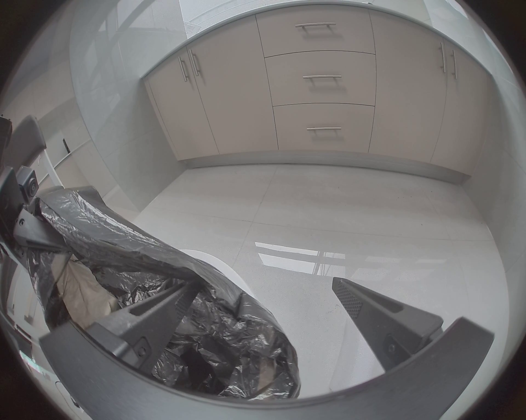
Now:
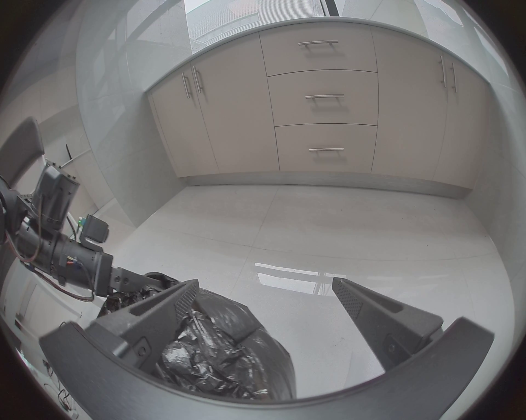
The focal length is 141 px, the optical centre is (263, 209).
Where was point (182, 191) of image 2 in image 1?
[183, 174]
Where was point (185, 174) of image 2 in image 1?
[185, 157]
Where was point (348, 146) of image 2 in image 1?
[346, 126]
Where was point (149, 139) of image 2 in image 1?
[148, 124]
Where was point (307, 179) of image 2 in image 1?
[306, 158]
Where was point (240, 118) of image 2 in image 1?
[238, 99]
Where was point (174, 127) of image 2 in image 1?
[173, 111]
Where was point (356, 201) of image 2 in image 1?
[353, 180]
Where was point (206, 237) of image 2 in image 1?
[208, 215]
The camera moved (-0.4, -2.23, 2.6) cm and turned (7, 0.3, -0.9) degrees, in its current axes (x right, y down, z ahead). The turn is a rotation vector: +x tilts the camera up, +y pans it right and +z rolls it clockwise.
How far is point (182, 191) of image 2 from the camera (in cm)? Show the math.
In image 1: (183, 174)
Lens distortion: too large to triangulate
Depth ≈ 101.2 cm
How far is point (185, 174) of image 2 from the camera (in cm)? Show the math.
In image 1: (185, 157)
Lens distortion: too large to triangulate
Depth ≈ 94.3 cm
